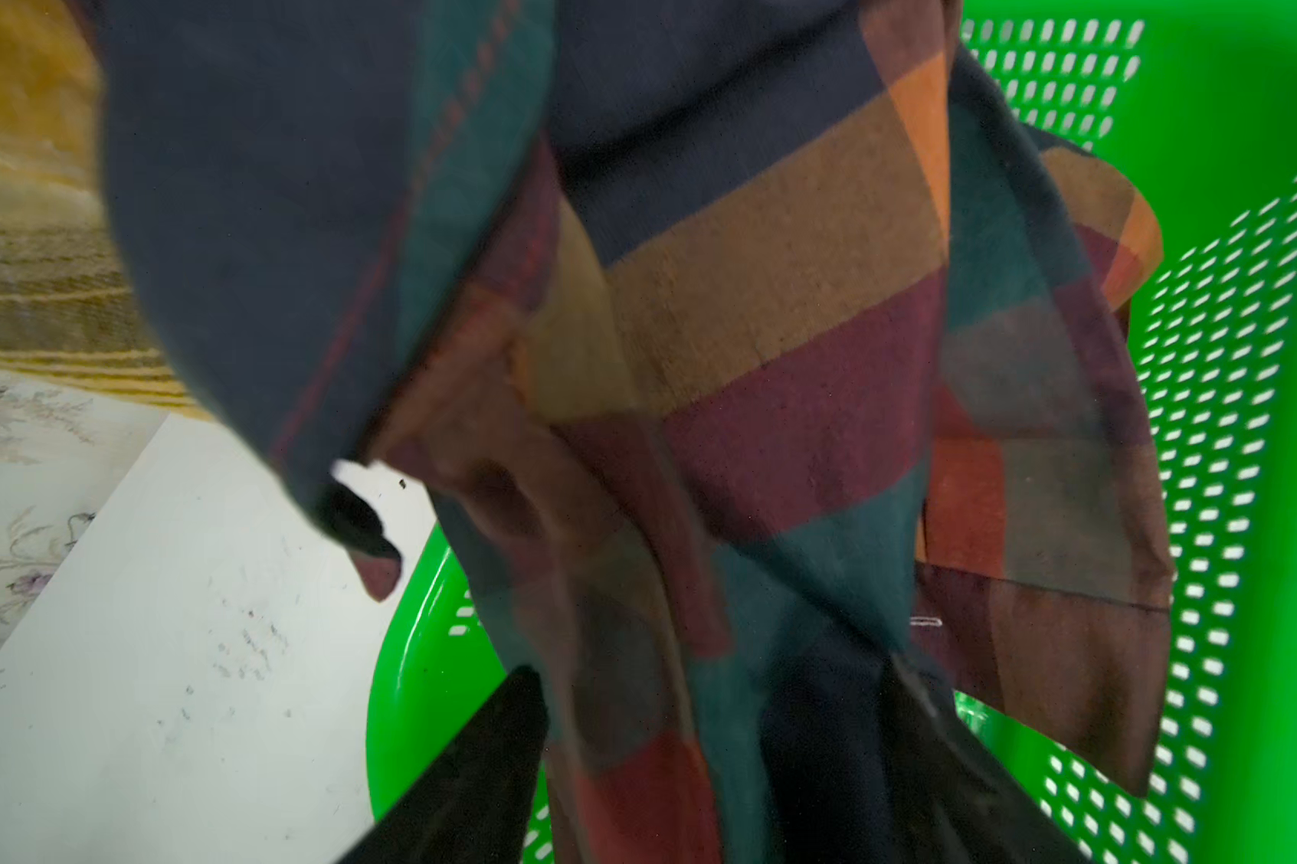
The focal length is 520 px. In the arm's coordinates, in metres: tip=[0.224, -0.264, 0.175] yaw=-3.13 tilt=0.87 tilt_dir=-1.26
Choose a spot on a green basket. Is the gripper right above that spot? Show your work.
Green basket: pixel (1225, 67)
Where the gripper would land: (830, 636)
Offset right in the picture ≈ 0.159 m
Offset up in the picture ≈ 0.177 m
Picture right, in the arm's axes = (cos(yaw), sin(yaw)) = (cos(-3.13), sin(-3.13)) = (-1.000, -0.012)
Picture up, in the arm's axes = (-sin(yaw), cos(yaw)) = (0.012, -1.000)
Move = offset right * picture right + offset up * picture up = 0.159 * (-1.000, -0.012) + 0.177 * (0.012, -1.000) = (-0.157, -0.179) m
Goal = tip + move = (0.224, -0.264) + (-0.157, -0.179) = (0.067, -0.443) m
Length of the move = sqrt((-0.157)^2 + (-0.179)^2) = 0.238 m
Lined up (within 0.02 m)? 0.238 >= 0.02, so no
